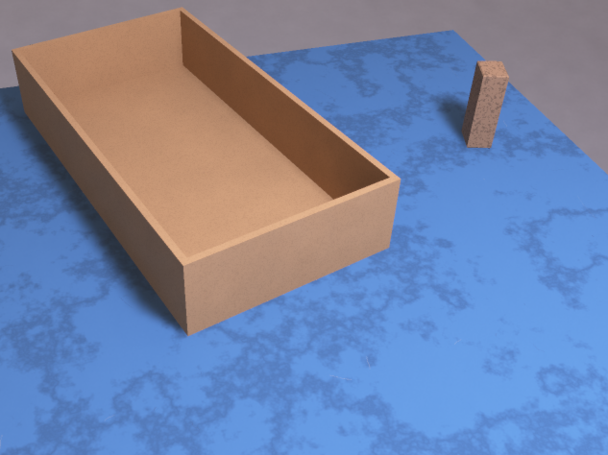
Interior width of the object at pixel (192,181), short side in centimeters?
around 14.4 cm
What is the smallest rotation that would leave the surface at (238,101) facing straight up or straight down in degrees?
around 90 deg
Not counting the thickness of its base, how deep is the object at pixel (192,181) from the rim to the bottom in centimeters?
around 5.3 cm
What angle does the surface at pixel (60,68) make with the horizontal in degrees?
around 90 deg
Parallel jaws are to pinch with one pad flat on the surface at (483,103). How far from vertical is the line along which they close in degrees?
around 90 deg
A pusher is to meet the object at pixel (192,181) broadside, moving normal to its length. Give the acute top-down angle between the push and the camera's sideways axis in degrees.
around 37 deg
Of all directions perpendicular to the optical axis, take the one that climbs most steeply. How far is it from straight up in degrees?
around 40 deg
